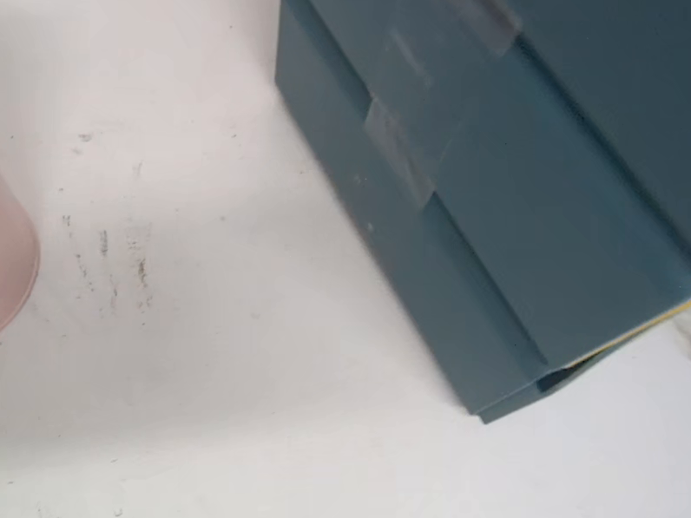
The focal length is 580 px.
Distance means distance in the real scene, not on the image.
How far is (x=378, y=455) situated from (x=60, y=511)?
14.7 cm

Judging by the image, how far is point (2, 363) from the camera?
0.26 m

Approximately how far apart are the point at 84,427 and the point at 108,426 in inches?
0.45

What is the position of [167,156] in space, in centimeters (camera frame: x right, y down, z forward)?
(-10.2, -5.4, 32.1)

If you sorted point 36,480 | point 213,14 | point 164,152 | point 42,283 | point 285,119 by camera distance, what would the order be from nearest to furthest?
point 36,480, point 42,283, point 164,152, point 285,119, point 213,14

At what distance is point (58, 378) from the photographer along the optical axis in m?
0.26

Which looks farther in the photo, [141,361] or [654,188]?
[141,361]

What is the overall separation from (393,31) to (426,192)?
2.32 inches

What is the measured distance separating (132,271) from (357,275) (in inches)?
4.63

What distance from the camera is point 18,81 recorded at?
0.32 meters

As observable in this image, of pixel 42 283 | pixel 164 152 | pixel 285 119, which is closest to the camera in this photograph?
pixel 42 283

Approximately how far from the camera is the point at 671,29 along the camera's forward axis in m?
0.14

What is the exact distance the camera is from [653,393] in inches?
12.33

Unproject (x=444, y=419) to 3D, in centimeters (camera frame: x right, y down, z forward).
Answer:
(4.5, 7.3, 28.9)

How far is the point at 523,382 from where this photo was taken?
23.0cm

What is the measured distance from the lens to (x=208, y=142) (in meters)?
0.33

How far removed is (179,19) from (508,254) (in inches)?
10.23

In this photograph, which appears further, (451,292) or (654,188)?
(451,292)

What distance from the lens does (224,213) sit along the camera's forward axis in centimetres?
31.3

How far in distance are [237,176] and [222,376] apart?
0.11 meters

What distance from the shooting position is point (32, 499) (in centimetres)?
23.9

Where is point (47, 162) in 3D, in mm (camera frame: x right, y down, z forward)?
(-168, -51, 306)

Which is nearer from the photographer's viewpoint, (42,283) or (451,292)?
(451,292)
